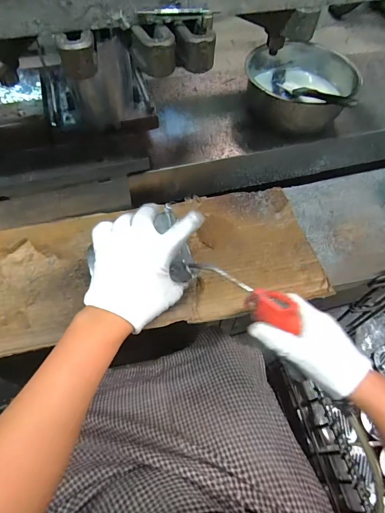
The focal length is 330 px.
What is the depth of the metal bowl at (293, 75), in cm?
58.6
